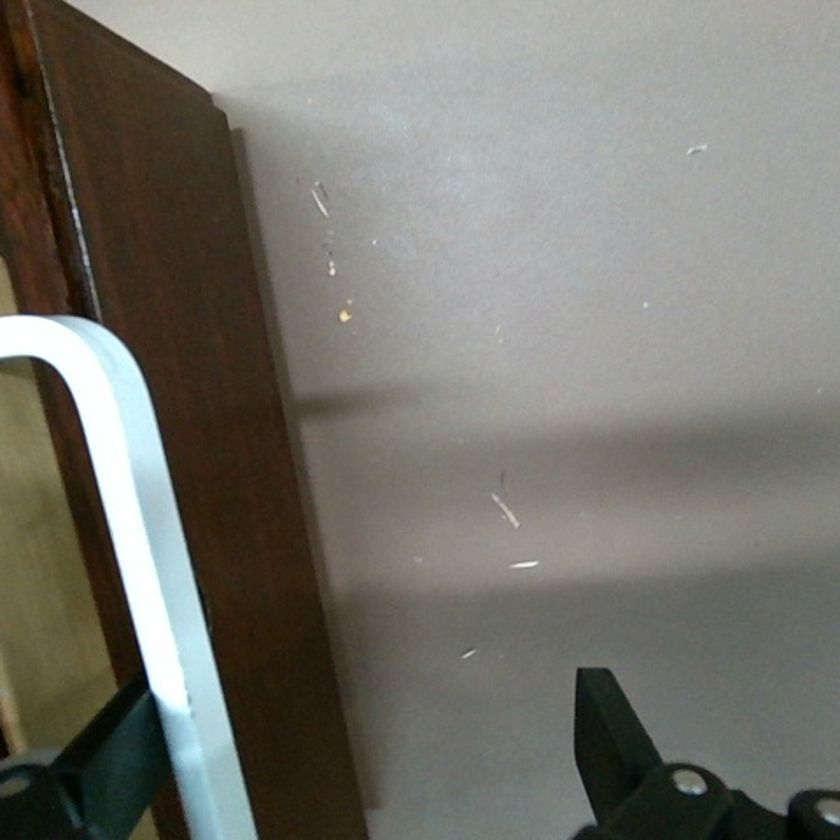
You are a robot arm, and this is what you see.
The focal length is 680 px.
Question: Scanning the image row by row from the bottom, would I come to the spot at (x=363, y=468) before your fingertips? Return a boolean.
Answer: False

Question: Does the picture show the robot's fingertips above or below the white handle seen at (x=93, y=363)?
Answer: Below

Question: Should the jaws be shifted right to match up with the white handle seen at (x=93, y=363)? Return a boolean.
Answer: False

